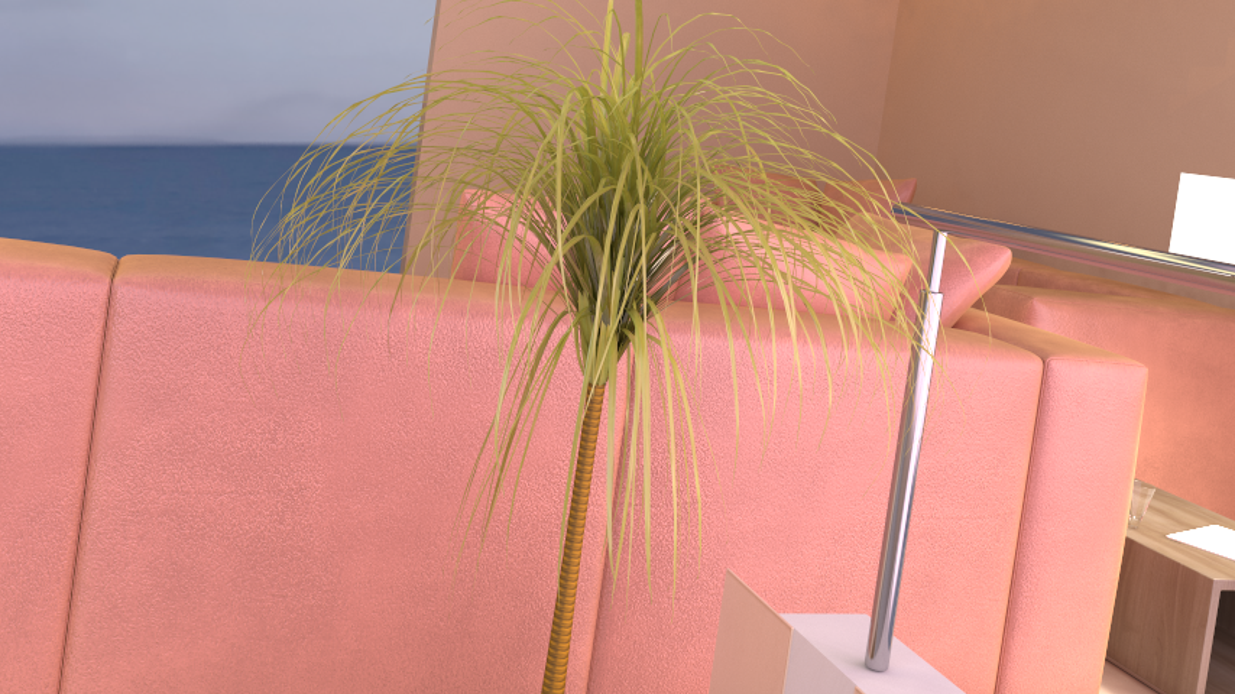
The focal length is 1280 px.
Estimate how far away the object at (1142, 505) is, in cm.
267.4
